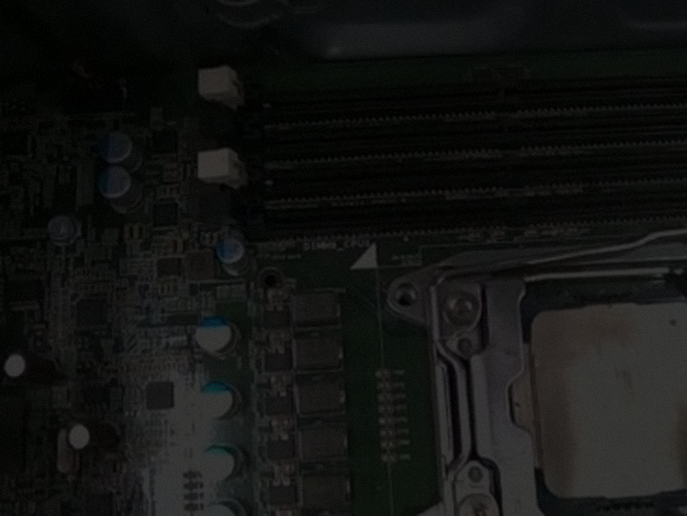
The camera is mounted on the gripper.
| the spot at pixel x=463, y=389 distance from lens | 171 mm |
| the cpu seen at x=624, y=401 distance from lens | 165 mm |
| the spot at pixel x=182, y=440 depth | 176 mm |
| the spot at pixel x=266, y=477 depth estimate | 173 mm |
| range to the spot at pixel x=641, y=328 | 169 mm |
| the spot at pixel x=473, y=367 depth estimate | 171 mm |
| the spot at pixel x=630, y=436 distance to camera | 163 mm |
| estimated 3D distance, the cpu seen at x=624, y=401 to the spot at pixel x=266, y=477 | 86 mm |
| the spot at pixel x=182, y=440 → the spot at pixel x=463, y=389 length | 68 mm |
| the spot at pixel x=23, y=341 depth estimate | 184 mm |
